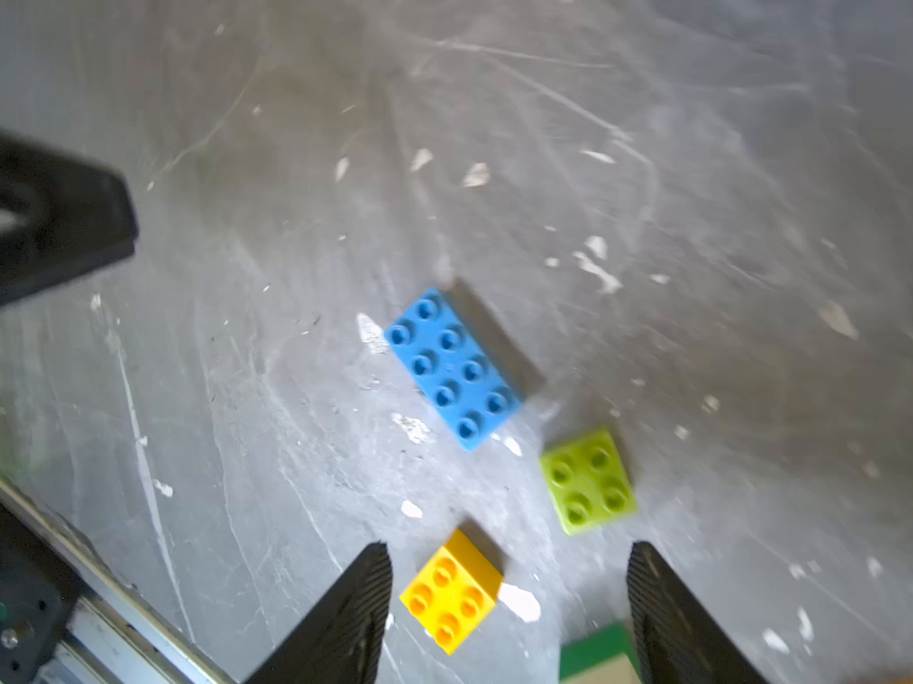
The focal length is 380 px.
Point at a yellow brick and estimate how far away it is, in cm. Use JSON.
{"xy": [451, 591], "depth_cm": 16.7}
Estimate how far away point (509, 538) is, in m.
0.183
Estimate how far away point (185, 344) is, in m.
0.214
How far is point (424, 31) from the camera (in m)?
0.192
